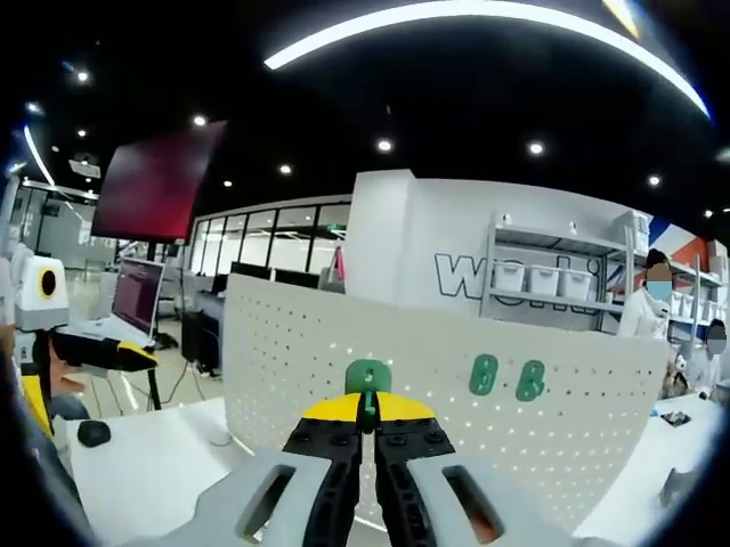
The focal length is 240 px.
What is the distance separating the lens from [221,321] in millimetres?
2139

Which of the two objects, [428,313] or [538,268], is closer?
[428,313]

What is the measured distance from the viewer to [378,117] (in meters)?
2.353

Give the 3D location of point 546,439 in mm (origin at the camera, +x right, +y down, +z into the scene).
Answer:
(195, 172, 166)

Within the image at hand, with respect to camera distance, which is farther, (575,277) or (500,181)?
(500,181)

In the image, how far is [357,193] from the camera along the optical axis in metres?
2.877

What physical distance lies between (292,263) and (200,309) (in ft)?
6.864

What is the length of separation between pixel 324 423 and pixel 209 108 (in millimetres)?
3793

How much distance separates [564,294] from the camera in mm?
1544

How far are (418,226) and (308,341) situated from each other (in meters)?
2.658

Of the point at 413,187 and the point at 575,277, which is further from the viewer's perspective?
the point at 413,187

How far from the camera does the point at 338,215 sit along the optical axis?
3850 mm

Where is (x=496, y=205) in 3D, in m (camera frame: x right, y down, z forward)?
(1.458, -0.871, 2.374)

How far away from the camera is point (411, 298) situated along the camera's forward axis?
106.99 inches

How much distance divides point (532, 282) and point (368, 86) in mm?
2425

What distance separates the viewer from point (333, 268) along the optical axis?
2751mm

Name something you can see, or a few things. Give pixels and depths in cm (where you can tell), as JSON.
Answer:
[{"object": "white perforated mounting plate", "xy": [342, 353], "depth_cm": 28.4}, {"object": "small green hook", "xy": [367, 376], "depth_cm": 12.3}, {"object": "black mouse", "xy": [95, 432]}]

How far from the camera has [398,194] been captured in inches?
103.94
